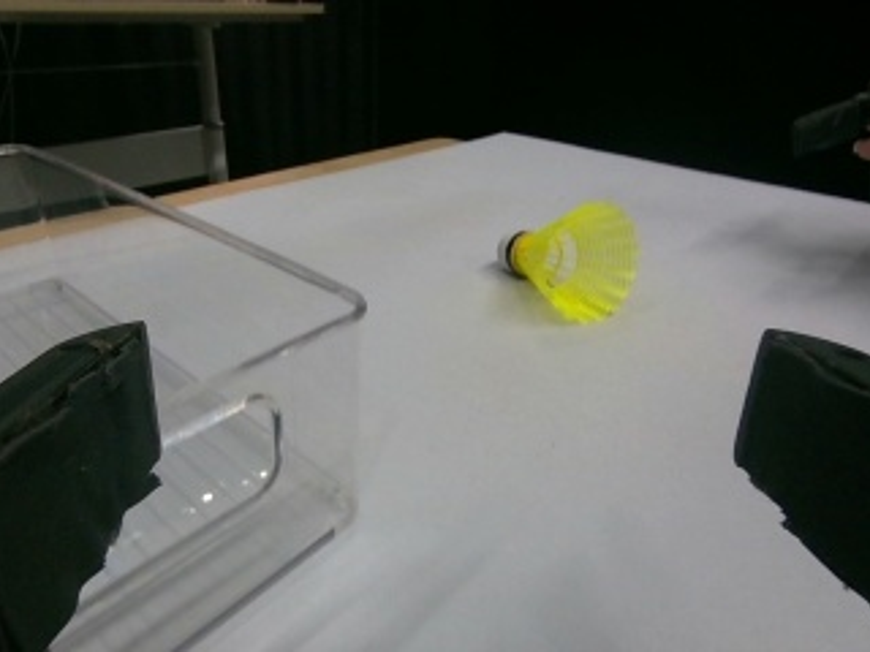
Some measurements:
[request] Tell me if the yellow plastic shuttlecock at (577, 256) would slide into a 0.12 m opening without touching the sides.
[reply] yep
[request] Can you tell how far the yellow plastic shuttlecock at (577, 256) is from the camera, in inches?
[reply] 13.1 in
